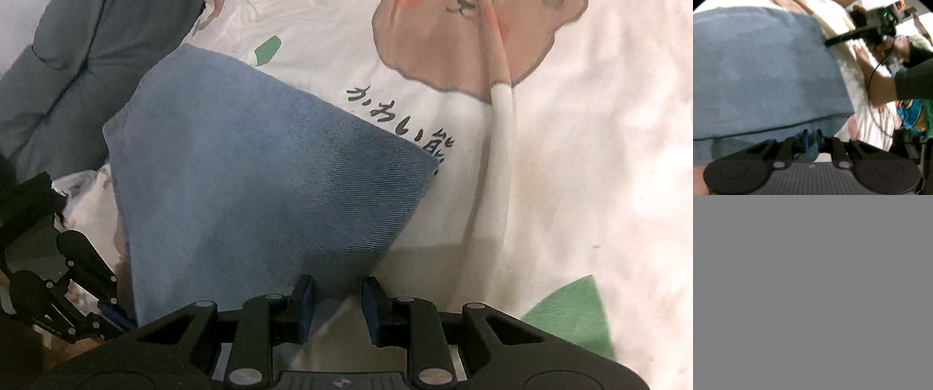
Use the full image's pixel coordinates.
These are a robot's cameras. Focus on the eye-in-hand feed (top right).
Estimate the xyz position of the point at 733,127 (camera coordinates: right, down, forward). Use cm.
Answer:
(-8.9, 2.5, 10.1)

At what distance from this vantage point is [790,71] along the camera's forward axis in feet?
0.519

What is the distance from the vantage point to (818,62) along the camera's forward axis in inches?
7.62

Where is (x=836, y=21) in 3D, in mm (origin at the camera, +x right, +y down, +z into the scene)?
(94, -313, 316)

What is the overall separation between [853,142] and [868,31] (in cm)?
22.1

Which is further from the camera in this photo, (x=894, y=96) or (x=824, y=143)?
(x=894, y=96)

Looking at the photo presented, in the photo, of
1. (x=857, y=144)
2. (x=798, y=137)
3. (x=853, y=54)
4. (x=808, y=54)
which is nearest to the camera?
(x=857, y=144)

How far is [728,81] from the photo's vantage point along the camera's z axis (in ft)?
0.340

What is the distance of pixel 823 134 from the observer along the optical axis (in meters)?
0.177

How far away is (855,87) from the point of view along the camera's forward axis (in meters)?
0.262

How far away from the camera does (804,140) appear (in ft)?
0.326

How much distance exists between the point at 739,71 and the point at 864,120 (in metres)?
0.291

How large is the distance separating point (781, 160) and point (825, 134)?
0.413 ft

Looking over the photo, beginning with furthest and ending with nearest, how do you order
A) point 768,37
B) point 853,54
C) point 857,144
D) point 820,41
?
point 853,54, point 820,41, point 768,37, point 857,144

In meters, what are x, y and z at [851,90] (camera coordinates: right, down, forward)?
(0.095, -0.037, 0.247)

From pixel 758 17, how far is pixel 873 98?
0.356m

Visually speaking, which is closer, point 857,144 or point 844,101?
point 857,144

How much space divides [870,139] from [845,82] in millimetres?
180

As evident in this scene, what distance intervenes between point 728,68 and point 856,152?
167 millimetres

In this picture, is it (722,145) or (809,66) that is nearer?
(722,145)

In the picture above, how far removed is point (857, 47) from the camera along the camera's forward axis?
33.8 cm

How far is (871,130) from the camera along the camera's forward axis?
284 millimetres

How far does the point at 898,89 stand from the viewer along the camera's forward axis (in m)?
0.225
